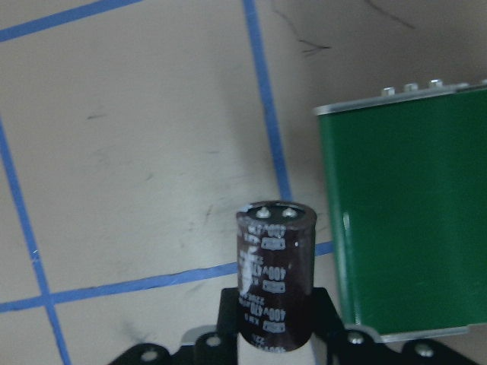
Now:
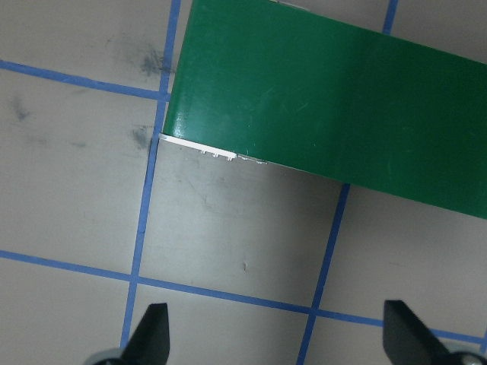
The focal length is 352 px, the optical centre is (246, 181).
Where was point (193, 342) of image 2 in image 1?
out of view
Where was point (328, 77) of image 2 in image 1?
out of view
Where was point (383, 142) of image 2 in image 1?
out of view
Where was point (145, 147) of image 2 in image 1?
hidden
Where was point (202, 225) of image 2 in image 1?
out of view
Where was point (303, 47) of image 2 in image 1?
out of view
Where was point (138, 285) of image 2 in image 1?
out of view
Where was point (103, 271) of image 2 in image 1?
out of view
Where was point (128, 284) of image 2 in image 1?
out of view
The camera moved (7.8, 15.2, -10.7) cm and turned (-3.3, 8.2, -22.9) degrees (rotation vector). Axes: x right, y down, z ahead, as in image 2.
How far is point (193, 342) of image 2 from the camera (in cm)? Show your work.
Same point in image 1: out of view, so can't triangulate
Depth ~ 47.7 cm
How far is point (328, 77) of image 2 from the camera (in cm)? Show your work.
Same point in image 1: out of view, so can't triangulate
Depth ~ 34.7 cm
